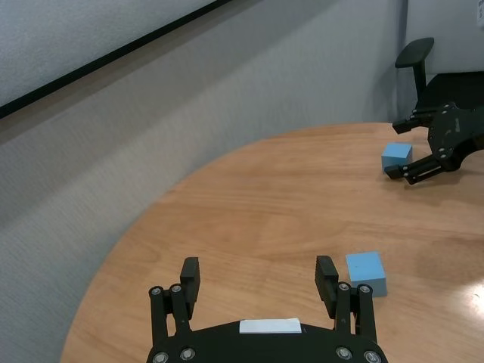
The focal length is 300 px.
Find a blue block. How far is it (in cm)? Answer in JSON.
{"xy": [365, 268], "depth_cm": 27.3}
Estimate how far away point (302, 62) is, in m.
0.782
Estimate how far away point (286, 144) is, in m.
0.546
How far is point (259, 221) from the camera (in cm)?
41.5
